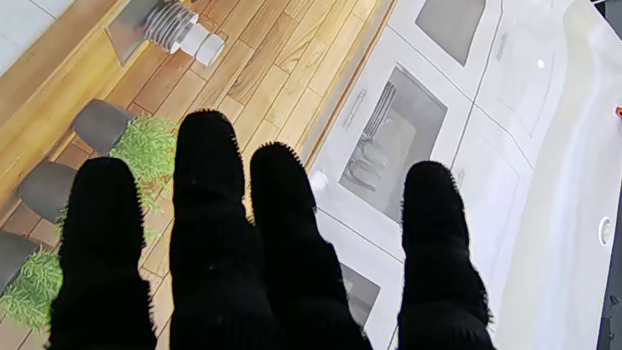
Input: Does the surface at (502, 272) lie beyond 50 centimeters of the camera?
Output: yes
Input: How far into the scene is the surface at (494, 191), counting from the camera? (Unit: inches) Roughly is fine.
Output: 32
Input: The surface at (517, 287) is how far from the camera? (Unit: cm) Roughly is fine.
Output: 80
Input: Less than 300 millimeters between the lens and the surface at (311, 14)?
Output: no
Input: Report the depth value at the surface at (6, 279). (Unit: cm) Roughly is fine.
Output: 46
